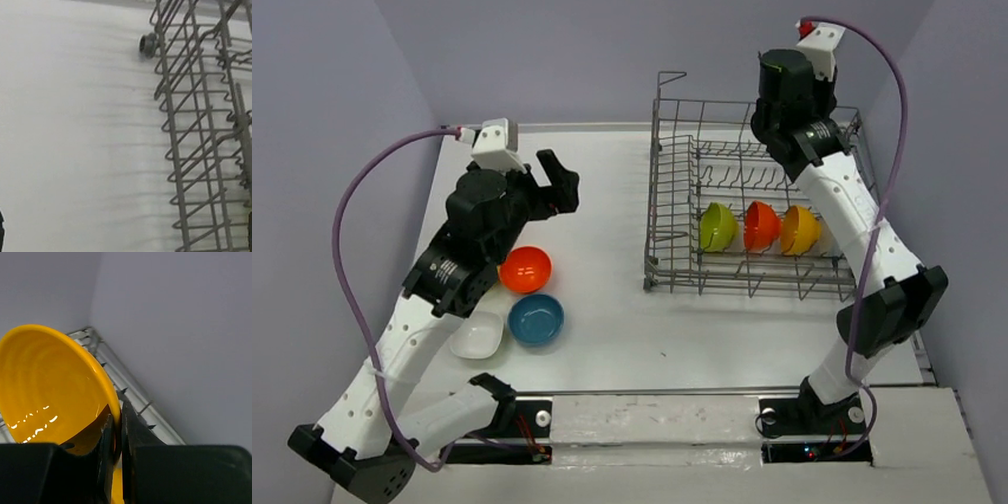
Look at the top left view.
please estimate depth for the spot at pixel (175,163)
~538 mm.
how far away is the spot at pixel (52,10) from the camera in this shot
~638 mm.
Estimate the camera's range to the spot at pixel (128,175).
~544 mm.
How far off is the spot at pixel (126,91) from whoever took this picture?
~605 mm.
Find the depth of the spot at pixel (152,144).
~577 mm.
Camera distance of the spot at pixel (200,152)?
~561 mm.
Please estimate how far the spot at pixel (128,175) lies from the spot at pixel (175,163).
~59 mm.
